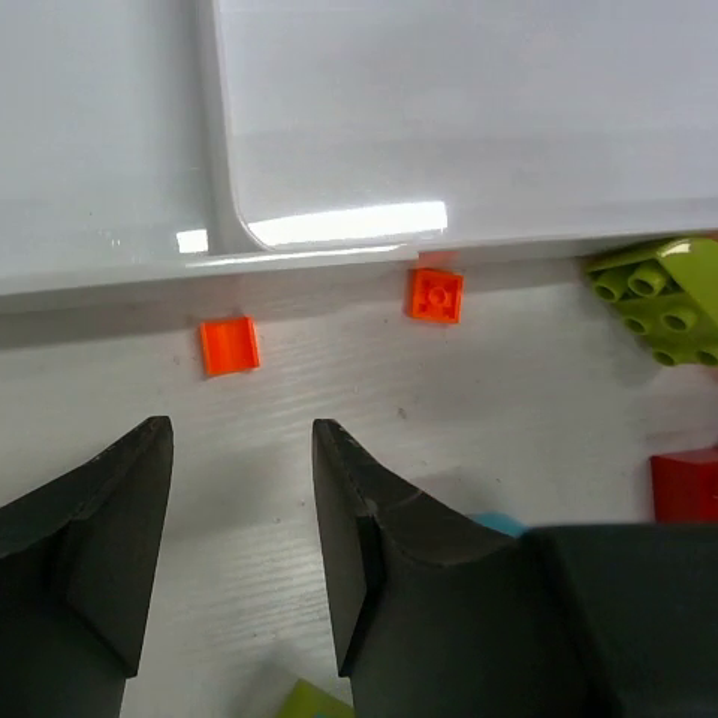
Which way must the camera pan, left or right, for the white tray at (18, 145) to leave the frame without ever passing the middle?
right
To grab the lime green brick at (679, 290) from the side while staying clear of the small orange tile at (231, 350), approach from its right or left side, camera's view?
right
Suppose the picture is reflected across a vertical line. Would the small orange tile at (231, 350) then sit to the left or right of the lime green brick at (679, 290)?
right
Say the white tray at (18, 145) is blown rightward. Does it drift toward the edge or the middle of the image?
the middle
